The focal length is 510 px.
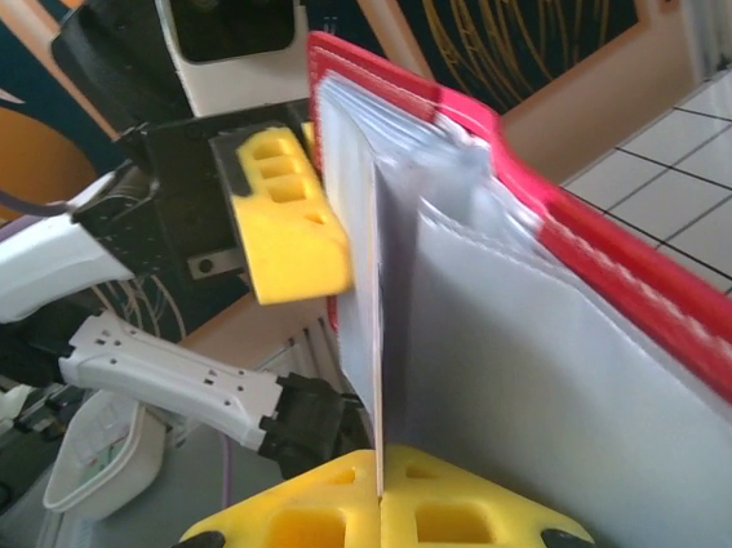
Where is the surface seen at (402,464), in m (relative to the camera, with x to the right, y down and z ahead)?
(0.006, 0.031, 0.081)

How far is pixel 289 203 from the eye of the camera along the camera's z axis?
14.1 cm

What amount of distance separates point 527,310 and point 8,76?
2.306 feet

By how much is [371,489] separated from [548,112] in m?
0.80

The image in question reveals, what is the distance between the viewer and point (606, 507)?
0.06m

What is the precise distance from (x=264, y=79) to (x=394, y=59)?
0.55 m

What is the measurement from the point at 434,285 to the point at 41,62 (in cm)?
67.0

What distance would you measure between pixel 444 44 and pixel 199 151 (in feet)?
1.97

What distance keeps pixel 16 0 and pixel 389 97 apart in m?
0.64

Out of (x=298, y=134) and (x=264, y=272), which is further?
(x=298, y=134)

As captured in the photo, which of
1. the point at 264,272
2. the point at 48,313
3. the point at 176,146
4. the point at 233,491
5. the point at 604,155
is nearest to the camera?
the point at 264,272

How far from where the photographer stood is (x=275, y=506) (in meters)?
0.07

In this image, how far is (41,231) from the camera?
343 millimetres

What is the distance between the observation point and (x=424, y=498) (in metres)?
0.07

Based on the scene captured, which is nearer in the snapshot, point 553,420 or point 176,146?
point 553,420

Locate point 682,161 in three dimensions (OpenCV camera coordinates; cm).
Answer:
(40.7, -14.4, 65.3)

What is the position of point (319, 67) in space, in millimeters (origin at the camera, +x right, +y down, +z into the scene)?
(-12, -51, 128)

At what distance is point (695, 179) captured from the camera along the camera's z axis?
620 millimetres

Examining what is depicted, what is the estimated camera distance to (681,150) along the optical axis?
670mm

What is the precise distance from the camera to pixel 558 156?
81.0cm

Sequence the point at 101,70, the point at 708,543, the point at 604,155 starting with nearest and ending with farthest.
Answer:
the point at 708,543, the point at 101,70, the point at 604,155

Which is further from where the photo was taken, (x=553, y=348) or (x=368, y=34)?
(x=368, y=34)

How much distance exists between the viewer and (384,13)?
0.66 metres
